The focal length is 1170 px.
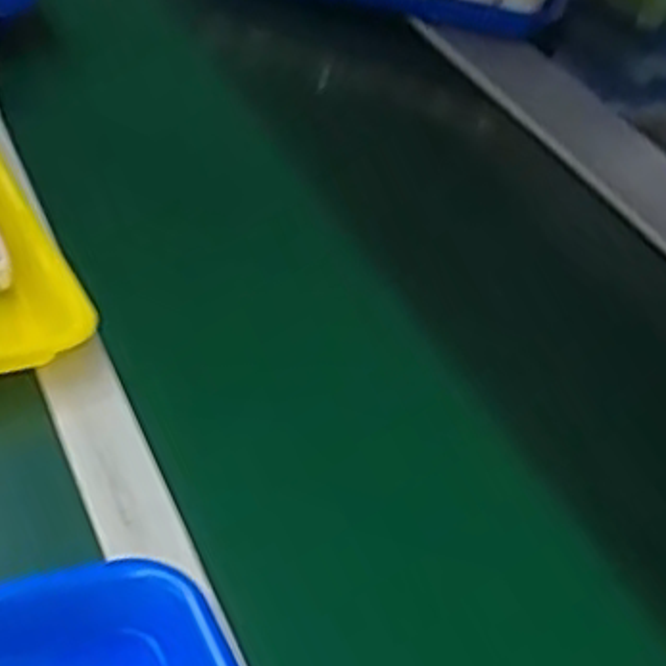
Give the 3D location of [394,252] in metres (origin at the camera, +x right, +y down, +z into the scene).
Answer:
(0.065, -0.086, 1.285)

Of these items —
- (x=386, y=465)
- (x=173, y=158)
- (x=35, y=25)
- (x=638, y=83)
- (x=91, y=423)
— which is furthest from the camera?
(x=638, y=83)

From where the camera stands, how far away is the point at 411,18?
1086 mm

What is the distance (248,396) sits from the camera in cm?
138.4

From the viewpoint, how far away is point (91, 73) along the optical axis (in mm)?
1145

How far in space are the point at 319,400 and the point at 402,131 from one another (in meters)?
0.355

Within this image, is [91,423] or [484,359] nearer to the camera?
[91,423]

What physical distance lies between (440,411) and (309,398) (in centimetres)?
15.5

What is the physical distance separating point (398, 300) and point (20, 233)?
69.9 centimetres

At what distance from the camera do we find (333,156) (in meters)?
1.226

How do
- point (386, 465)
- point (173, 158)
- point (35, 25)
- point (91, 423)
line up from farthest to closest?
point (386, 465) > point (173, 158) > point (35, 25) > point (91, 423)

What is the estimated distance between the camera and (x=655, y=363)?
4.220 feet

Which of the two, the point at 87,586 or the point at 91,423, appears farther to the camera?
the point at 91,423

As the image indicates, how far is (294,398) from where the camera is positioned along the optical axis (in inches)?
54.72

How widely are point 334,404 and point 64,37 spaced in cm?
53.2

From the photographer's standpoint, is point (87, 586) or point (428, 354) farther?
point (428, 354)

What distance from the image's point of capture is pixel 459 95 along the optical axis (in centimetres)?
115.0

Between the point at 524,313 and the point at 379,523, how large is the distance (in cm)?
31.1

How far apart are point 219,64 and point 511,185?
319 millimetres

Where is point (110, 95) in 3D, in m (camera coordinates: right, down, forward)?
(-0.220, -0.236, 1.155)

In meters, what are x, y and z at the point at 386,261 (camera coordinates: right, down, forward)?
(0.057, -0.077, 1.294)

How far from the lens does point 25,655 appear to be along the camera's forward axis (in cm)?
44.5

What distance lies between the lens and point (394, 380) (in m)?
1.357
